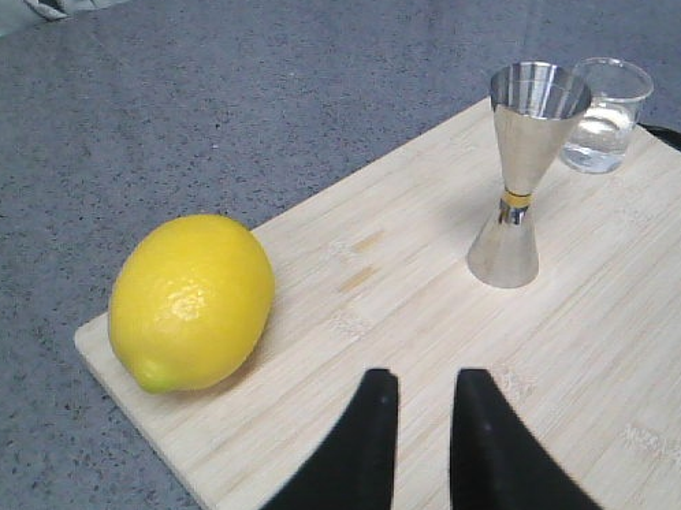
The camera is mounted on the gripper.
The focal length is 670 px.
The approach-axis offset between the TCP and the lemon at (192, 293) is 6.0 inches.
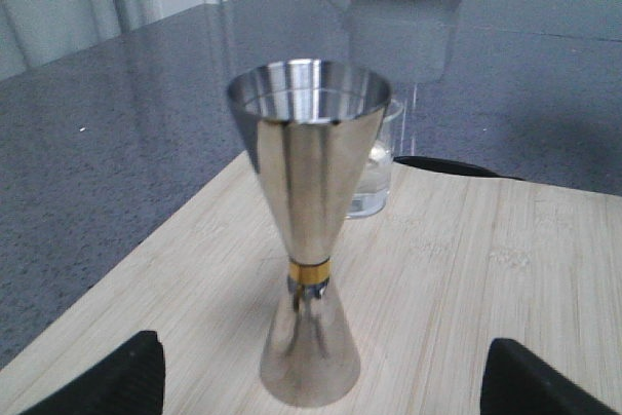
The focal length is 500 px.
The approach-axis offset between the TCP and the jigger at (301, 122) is 1.0 inches.
